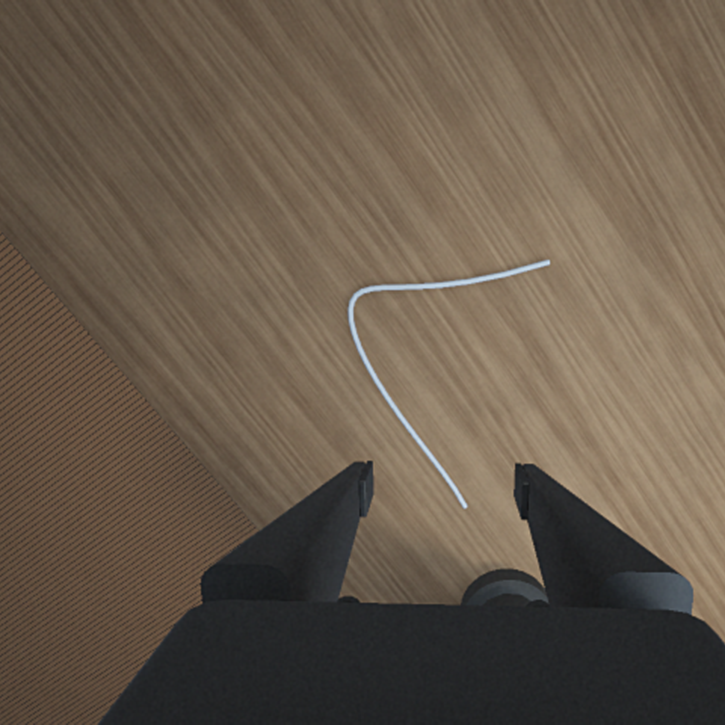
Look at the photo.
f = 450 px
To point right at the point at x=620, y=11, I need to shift 5.3 inches to the right and 11.0 inches up.
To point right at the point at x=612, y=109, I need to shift 5.3 inches to the right and 8.2 inches up.
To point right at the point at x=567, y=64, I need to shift 3.8 inches to the right and 9.5 inches up.
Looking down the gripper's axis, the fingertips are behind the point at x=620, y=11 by 9.5 inches.
